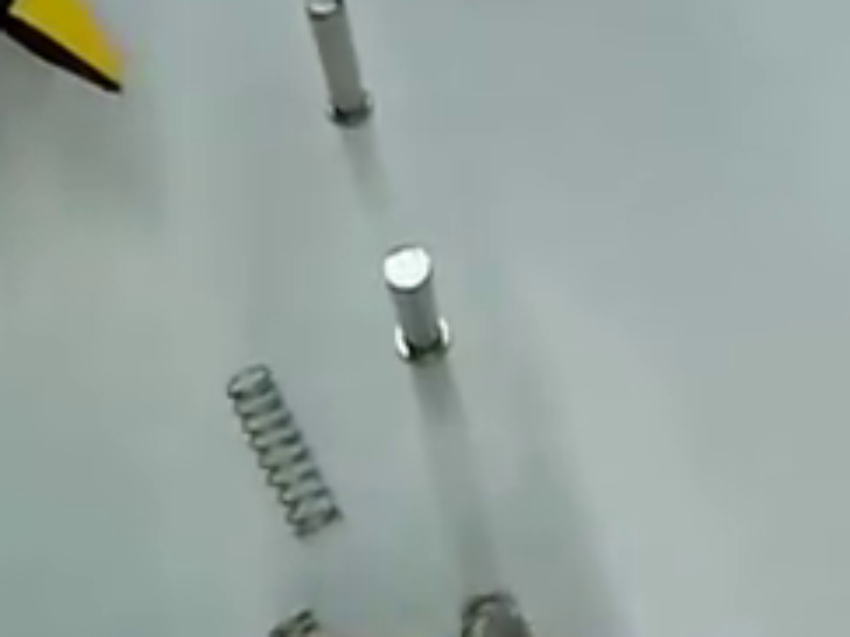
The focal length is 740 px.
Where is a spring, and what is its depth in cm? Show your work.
Pixel: (267, 425)
Endpoints: (241, 371), (321, 531)
Size in pixels = sqrt((321 - 241)**2 + (531 - 371)**2) = 179 px
Real size ~ 5.4 cm
Depth = focal length * real size / size in pixels = 740 * 5.4 / 179 = 22.3 cm
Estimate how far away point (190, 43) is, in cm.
27.2
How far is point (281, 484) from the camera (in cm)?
21.3
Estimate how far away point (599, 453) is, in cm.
22.1
